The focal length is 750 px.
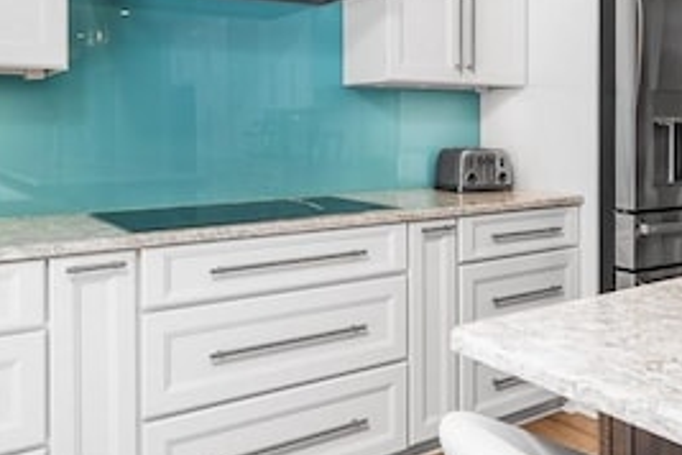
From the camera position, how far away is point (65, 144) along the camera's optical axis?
250cm

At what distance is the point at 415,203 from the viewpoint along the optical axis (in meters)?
2.80

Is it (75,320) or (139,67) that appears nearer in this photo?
(75,320)

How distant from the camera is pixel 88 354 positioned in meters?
2.04

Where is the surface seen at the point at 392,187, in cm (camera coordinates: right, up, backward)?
(23, 18, -322)

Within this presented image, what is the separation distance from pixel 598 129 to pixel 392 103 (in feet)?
2.88

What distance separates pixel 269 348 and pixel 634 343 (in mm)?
1403

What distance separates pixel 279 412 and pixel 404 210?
738mm

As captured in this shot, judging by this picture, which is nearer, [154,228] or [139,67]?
[154,228]

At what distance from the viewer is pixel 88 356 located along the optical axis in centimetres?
204

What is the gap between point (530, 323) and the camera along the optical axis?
1.17 meters

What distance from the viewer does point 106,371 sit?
2071mm

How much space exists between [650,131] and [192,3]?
1800mm

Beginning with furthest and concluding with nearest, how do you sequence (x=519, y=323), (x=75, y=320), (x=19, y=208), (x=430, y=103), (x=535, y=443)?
1. (x=430, y=103)
2. (x=19, y=208)
3. (x=75, y=320)
4. (x=519, y=323)
5. (x=535, y=443)

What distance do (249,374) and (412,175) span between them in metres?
1.31

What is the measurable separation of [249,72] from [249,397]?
118 centimetres

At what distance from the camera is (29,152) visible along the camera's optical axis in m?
2.45

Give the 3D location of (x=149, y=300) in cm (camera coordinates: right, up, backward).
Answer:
(-50, -18, -210)

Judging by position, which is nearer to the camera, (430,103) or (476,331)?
(476,331)

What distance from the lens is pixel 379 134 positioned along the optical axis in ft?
10.3

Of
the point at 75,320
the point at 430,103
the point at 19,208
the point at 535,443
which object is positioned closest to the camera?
the point at 535,443

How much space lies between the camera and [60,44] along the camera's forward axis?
218 cm

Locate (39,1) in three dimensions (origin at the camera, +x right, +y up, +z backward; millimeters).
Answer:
(-843, 647, -2135)
